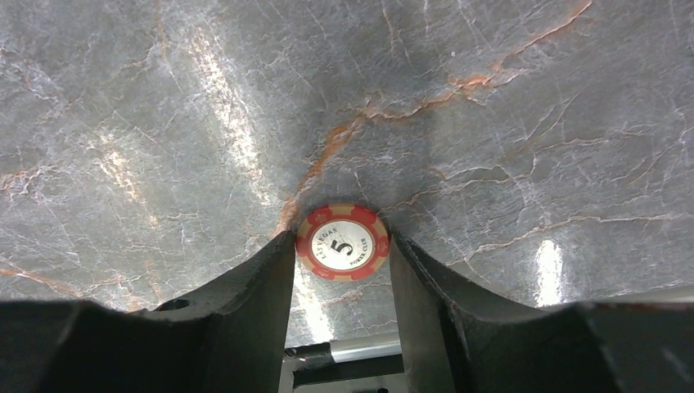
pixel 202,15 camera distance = 110 millimeters
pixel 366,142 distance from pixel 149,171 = 85 millimeters
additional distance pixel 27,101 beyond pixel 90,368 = 90 millimeters
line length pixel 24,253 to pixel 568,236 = 242 millimeters
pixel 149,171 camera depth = 138 millimeters
